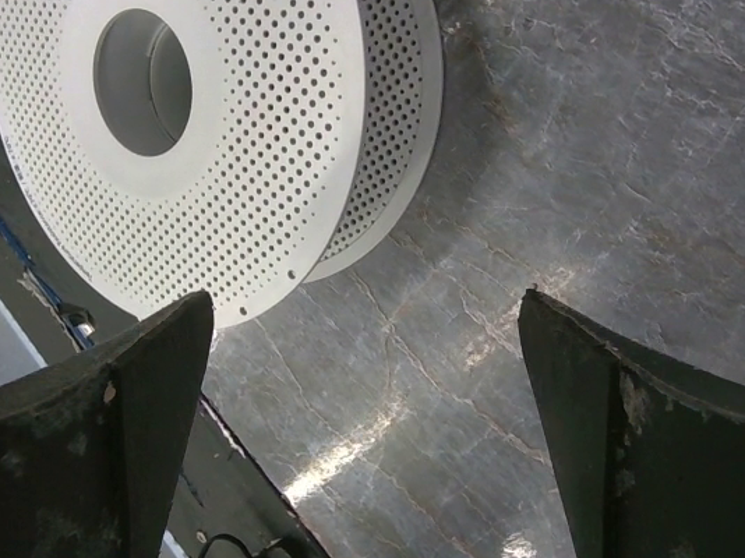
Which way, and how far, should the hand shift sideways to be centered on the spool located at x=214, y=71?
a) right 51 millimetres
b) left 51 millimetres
b)
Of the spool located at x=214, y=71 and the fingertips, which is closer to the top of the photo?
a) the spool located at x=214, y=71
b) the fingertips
a)
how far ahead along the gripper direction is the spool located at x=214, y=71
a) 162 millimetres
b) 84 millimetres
b)
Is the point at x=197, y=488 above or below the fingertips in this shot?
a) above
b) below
b)
